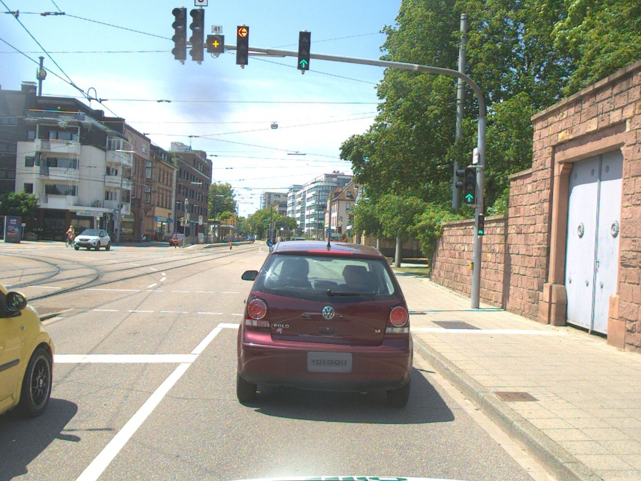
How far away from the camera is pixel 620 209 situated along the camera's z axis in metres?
10.0

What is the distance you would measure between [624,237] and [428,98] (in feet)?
49.7

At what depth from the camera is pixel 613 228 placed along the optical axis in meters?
10.3

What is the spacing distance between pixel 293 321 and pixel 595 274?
7211 mm

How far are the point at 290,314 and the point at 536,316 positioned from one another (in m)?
8.58

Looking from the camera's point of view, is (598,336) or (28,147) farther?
(28,147)

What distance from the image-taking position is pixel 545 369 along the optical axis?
736cm

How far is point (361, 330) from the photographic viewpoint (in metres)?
5.51

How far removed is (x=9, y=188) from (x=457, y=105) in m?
59.7

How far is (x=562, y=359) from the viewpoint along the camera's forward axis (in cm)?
807

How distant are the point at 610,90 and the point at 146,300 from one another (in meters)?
10.2

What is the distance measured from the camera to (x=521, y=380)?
680cm

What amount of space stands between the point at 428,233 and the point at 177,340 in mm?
14860

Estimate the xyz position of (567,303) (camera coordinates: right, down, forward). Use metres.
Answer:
(4.54, 1.10, 11.89)

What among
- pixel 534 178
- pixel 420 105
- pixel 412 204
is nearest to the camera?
pixel 534 178

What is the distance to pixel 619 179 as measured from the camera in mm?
10272

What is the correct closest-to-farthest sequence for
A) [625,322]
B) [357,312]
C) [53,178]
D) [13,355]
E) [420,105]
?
[13,355] → [357,312] → [625,322] → [420,105] → [53,178]

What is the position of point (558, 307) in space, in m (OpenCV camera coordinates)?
(4.37, 1.18, 11.90)

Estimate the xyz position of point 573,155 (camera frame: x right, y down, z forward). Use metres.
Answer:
(4.50, -1.44, 11.51)

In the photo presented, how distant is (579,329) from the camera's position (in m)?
11.3

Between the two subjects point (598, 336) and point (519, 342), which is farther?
point (598, 336)

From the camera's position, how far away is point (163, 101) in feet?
69.4

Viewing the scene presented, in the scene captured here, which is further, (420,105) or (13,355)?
(420,105)
